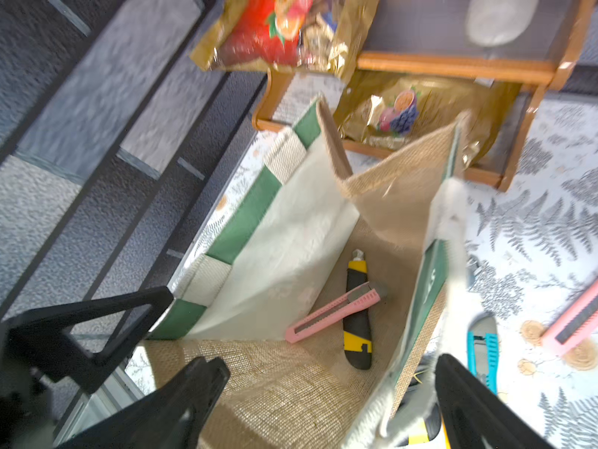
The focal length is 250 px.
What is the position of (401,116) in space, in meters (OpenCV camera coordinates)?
(0.169, -0.164, 0.399)

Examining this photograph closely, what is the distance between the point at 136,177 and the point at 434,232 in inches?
20.05

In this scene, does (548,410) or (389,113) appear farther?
(389,113)

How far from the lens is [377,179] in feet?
0.658

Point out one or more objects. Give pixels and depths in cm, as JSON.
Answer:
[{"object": "pink art knife", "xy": [332, 312], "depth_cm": 35.6}, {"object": "teal knife", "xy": [483, 357], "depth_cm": 28.9}, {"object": "yellow-and-black knife", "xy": [357, 272], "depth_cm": 37.2}, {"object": "pouch", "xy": [291, 232], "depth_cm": 28.8}, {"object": "table", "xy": [577, 389], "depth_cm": 25.5}]

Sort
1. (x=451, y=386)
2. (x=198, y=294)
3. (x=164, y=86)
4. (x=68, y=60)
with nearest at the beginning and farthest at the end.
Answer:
1. (x=451, y=386)
2. (x=198, y=294)
3. (x=68, y=60)
4. (x=164, y=86)

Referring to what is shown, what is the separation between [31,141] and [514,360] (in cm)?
67.2

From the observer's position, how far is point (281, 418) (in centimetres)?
19.2

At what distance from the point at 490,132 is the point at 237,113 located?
0.516m

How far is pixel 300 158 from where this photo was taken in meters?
0.244

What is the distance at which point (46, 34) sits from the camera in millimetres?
344

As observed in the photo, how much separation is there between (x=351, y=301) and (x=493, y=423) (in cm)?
29.2

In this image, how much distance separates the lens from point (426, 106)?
0.381m

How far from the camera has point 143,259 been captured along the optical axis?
541mm

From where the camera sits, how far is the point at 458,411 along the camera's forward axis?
2.99 inches

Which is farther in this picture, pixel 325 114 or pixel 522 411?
pixel 522 411

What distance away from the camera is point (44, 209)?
396mm

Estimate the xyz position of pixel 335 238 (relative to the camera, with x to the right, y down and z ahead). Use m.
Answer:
(0.054, 0.018, 0.357)
